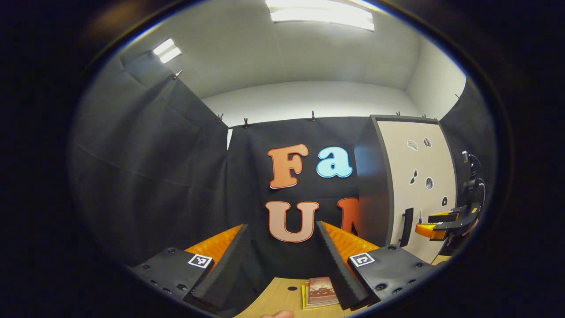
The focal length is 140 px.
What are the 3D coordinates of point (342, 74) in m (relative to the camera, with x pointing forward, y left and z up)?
(1.674, -0.954, 1.500)

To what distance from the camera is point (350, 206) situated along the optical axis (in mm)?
672

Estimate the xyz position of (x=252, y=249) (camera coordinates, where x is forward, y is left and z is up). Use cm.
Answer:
(76.6, 19.9, -70.4)

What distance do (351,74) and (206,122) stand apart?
7.147 feet

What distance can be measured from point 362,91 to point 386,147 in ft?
6.431

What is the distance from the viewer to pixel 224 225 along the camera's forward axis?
729mm

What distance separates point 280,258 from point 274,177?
2.057 ft

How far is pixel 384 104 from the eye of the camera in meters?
1.518

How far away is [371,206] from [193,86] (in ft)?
9.764

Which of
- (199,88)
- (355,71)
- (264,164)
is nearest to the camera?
(264,164)

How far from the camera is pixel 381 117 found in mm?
418

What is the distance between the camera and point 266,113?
1842mm

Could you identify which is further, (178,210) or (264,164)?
(264,164)

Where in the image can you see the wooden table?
[273,300]

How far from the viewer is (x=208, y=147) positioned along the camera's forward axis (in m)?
0.789

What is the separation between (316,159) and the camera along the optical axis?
0.872 meters

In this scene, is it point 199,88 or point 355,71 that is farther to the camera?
point 199,88

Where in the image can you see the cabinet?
[419, 176]

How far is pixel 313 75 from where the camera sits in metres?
1.809
